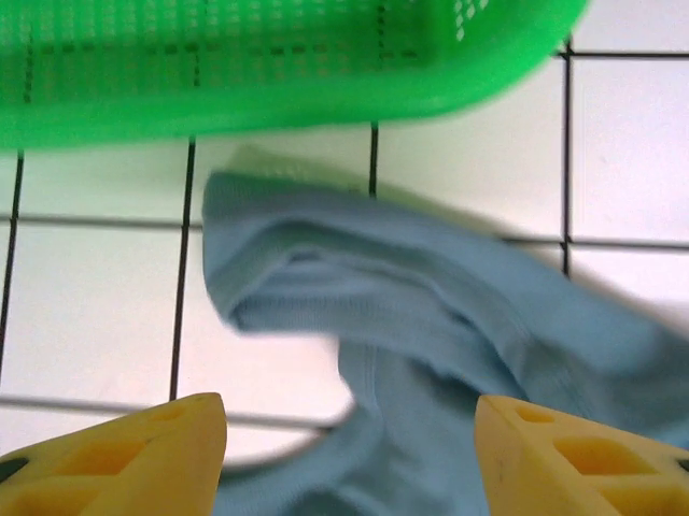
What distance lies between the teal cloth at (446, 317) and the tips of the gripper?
4.8 inches.
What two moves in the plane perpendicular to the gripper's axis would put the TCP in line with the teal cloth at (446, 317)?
Right by 1.9 inches, down by 1.7 inches.
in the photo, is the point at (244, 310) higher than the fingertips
Yes.
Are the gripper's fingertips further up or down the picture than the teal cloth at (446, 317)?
Down.
